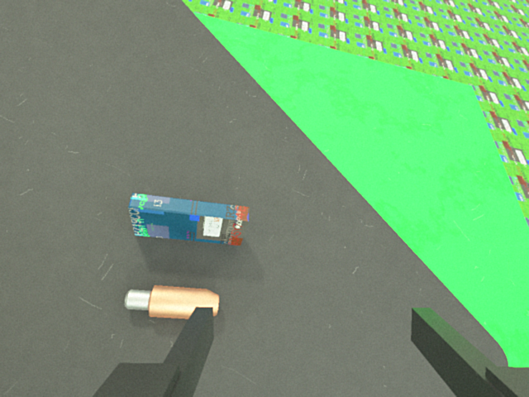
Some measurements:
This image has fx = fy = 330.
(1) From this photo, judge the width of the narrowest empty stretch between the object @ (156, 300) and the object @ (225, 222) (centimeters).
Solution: 3
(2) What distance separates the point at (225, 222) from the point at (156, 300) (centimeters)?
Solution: 6
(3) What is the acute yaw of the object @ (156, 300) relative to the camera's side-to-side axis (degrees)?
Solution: 0
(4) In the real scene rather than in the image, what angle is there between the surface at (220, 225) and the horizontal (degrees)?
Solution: 90
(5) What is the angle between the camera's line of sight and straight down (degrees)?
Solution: 36
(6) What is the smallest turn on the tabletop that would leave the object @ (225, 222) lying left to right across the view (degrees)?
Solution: 1
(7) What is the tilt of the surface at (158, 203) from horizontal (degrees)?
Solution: 0
